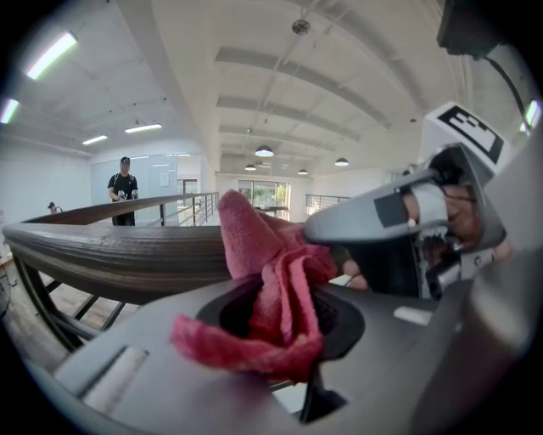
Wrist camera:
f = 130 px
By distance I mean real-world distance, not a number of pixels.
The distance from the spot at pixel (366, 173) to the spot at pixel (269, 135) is 4.23 metres.
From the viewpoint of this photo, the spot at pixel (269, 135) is 4.53 metres away.
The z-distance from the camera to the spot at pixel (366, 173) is 4.42 metres.
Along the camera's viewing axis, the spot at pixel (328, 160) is 6.17 metres out.
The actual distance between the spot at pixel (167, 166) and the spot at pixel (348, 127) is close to 6.45 metres.
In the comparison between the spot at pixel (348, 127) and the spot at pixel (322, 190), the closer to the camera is the spot at pixel (348, 127).
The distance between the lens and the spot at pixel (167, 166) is 3.29 metres.
